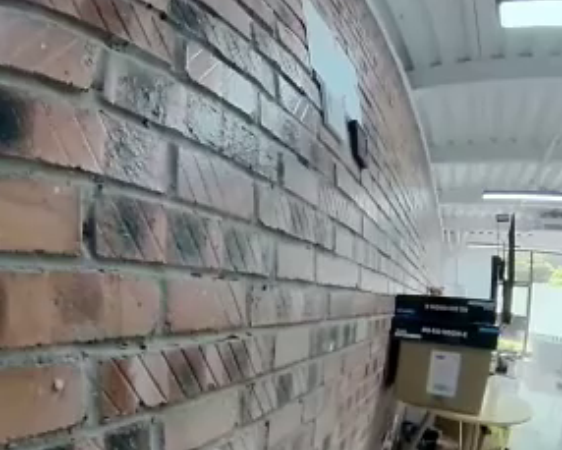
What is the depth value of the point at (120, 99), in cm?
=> 21.1
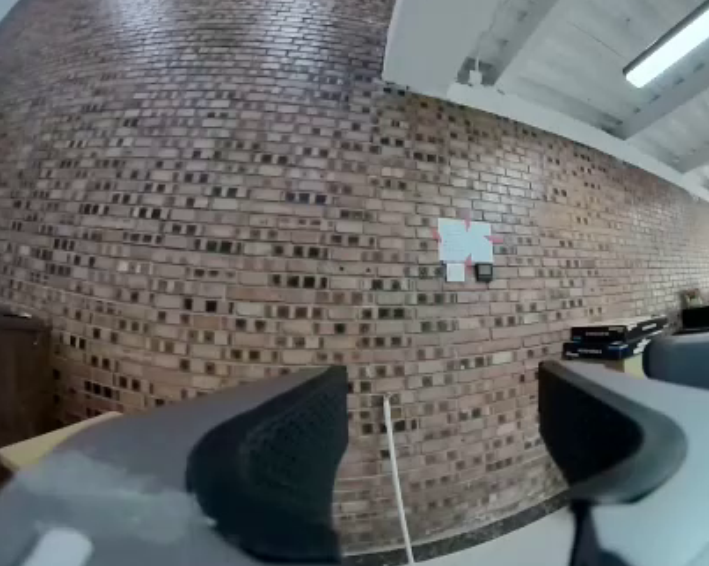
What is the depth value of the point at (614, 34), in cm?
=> 65.3
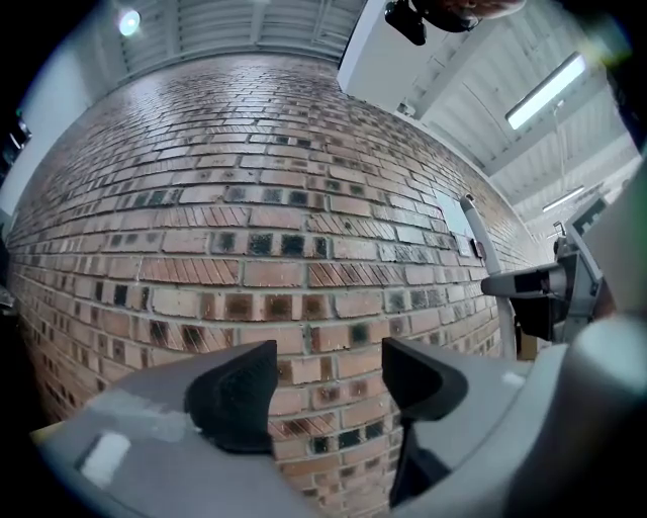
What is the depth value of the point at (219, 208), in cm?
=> 28.2
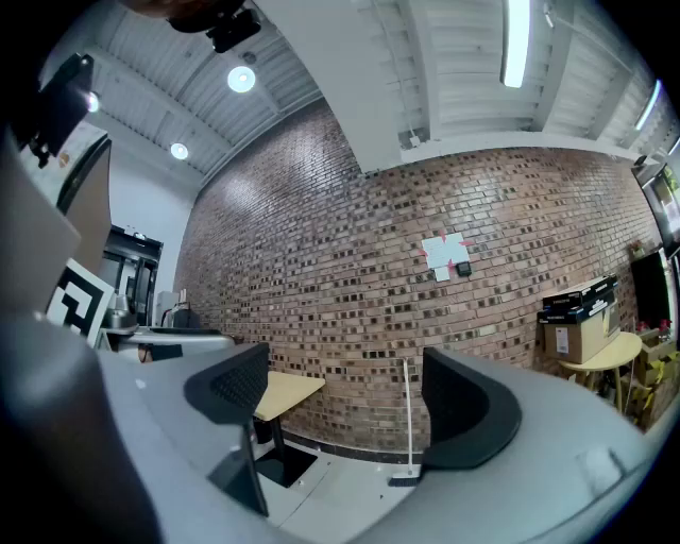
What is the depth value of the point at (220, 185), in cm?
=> 324.6
